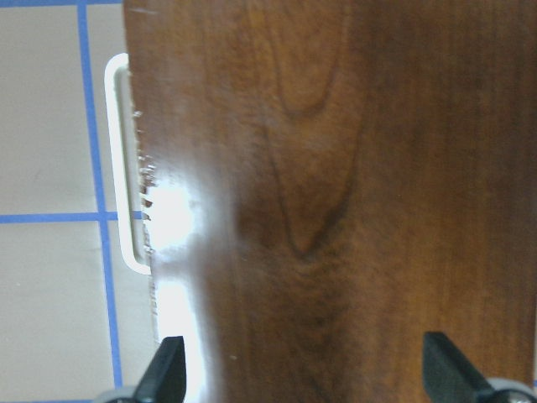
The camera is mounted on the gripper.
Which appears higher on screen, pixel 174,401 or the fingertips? The fingertips
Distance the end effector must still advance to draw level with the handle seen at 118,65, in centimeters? 14.7 centimeters
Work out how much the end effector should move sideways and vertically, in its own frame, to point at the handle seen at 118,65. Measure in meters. Left: 0.127 meters, up: 0.145 meters
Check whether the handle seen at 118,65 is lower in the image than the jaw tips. No
